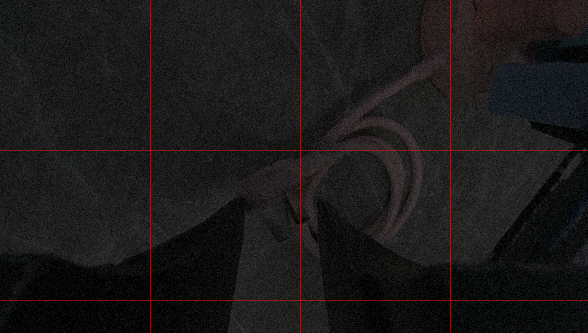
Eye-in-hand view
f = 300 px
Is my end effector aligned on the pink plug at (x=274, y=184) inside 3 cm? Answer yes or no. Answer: Yes
